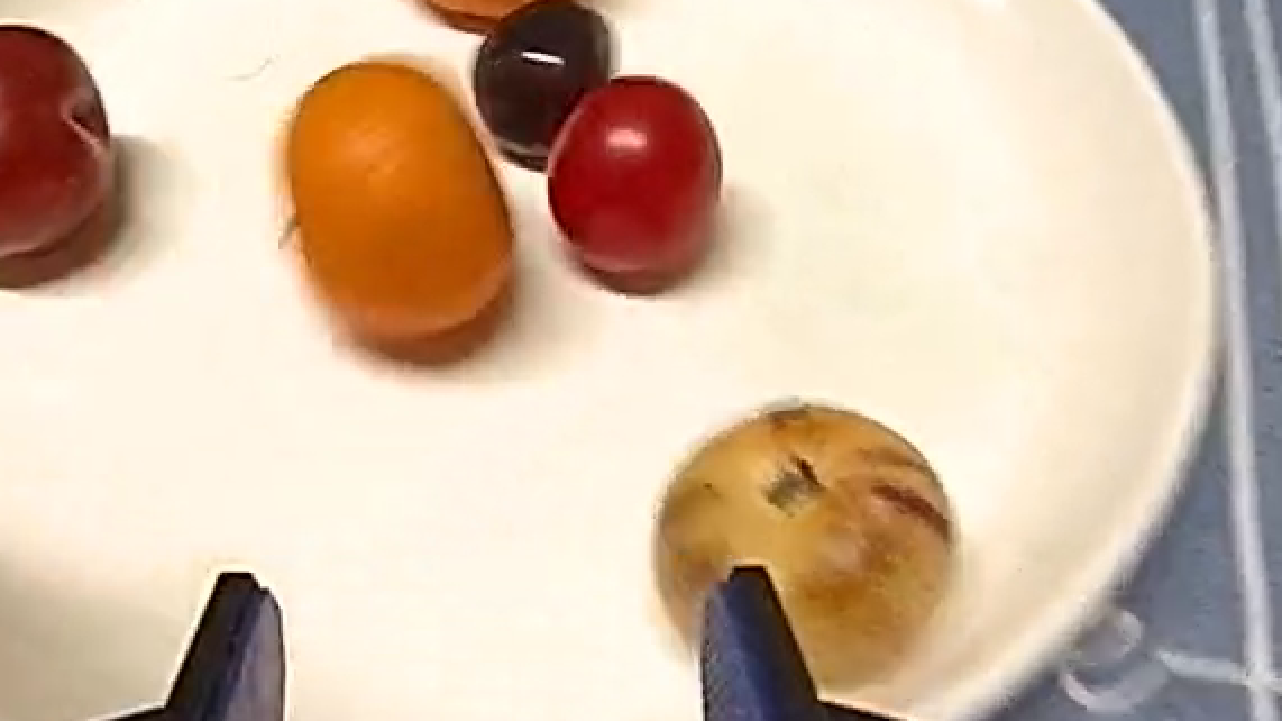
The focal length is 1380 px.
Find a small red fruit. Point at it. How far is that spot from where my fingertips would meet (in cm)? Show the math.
Where the fingertips would meet: at (505, 640), depth ≈ 12.9 cm
Small red fruit: at (632, 183), depth ≈ 22.2 cm
Ahead = object depth - fingertip depth = 22.2 - 12.9 = 9.3 cm
Right of the fingertips ≈ 2.1 cm
Down from the fingertips ≈ -4.9 cm
Total distance = √(ahead² + right² + down²) = √(9.3² + 2.1² + (-4.9)²) = 10.7 cm
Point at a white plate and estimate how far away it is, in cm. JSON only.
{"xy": [1054, 55], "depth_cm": 24.9}
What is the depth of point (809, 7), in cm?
28.2
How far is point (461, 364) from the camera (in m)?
0.23
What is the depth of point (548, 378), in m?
0.23
